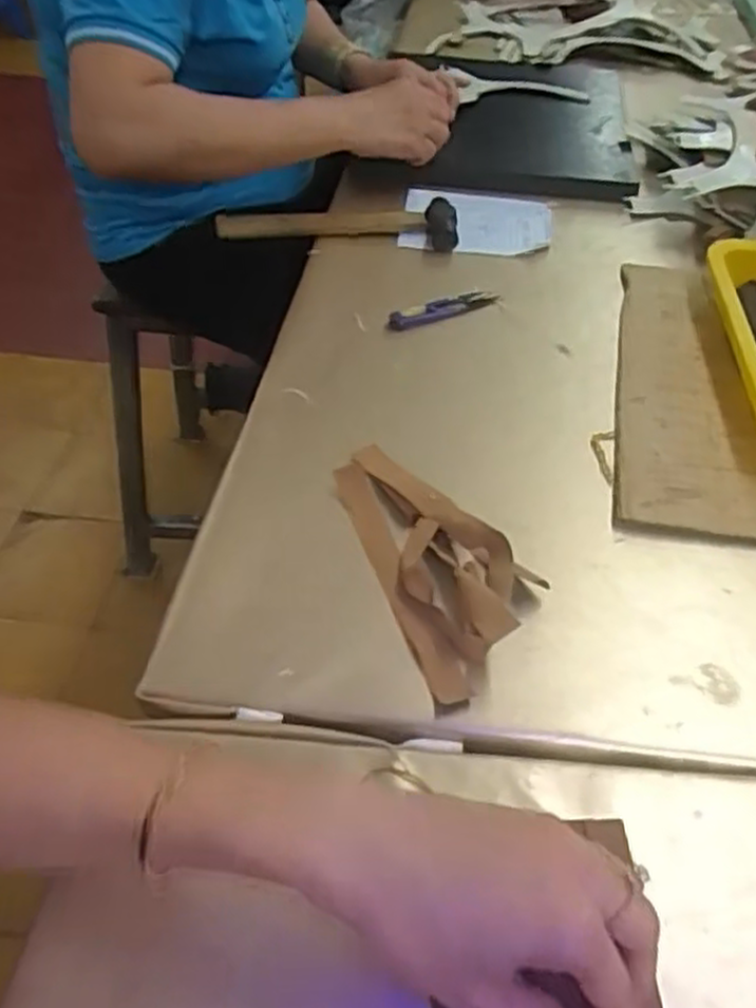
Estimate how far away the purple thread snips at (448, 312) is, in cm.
67.9
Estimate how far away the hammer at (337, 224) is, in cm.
75.5
